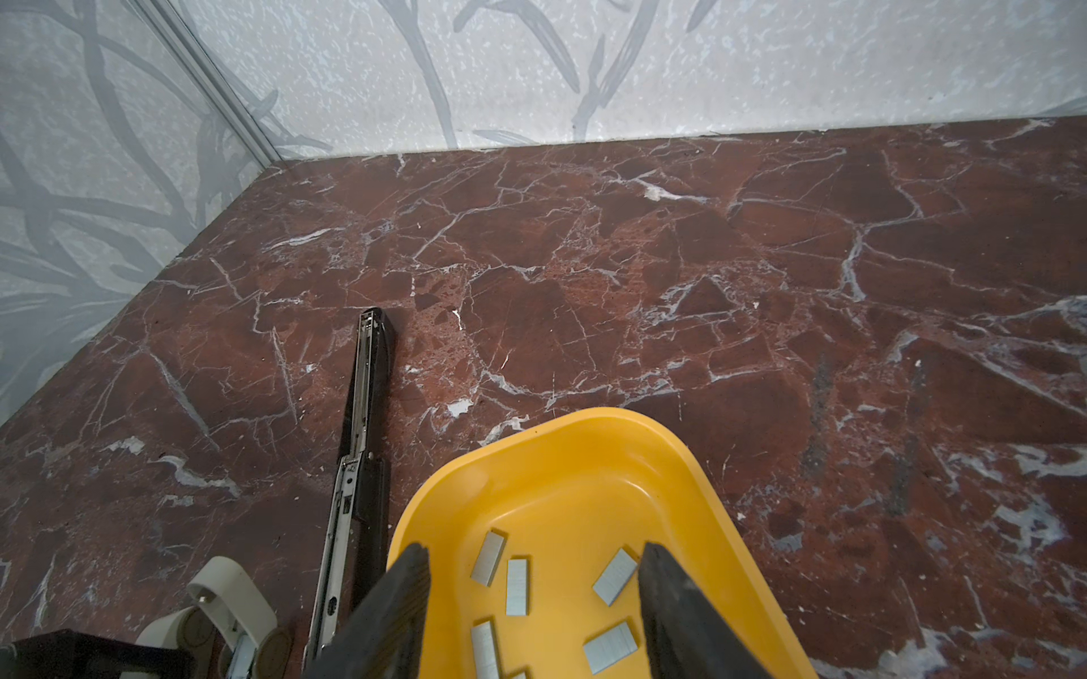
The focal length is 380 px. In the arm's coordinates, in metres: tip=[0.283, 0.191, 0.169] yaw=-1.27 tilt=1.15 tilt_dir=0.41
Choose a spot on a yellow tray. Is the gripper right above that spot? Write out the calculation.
Yellow tray: pixel (589, 429)
Going straight down, the gripper lands at: (593, 619)
Gap right in the image ≈ 0.012 m
Gap up in the image ≈ 0.081 m
Image right, in the arm's axes = (cos(yaw), sin(yaw)) = (cos(-1.27), sin(-1.27)) = (0.296, -0.955)
Image up, in the arm's axes = (-sin(yaw), cos(yaw)) = (0.955, 0.296)
Move = gap right * image right + gap up * image up = 0.012 * (0.296, -0.955) + 0.081 * (0.955, 0.296) = (0.081, 0.013) m
Target = tip + move = (0.283, 0.191) + (0.081, 0.013) = (0.364, 0.204) m
Length of the move = sqrt(0.081^2 + 0.013^2) = 0.082 m
Lined up (within 0.02 m)? 0.082 >= 0.02, so no
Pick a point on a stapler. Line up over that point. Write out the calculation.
Stapler: pixel (368, 423)
Going straight down, the gripper lands at: (593, 619)
Gap right in the image ≈ -0.160 m
Gap up in the image ≈ 0.122 m
Image right, in the arm's axes = (cos(yaw), sin(yaw)) = (cos(-1.27), sin(-1.27)) = (0.296, -0.955)
Image up, in the arm's axes = (-sin(yaw), cos(yaw)) = (0.955, 0.296)
Move = gap right * image right + gap up * image up = -0.160 * (0.296, -0.955) + 0.122 * (0.955, 0.296) = (0.069, 0.189) m
Target = tip + move = (0.283, 0.191) + (0.069, 0.189) = (0.352, 0.380) m
Length of the move = sqrt(0.069^2 + 0.189^2) = 0.201 m
Lined up before the move (within 0.02 m)? 0.201 >= 0.02, so no
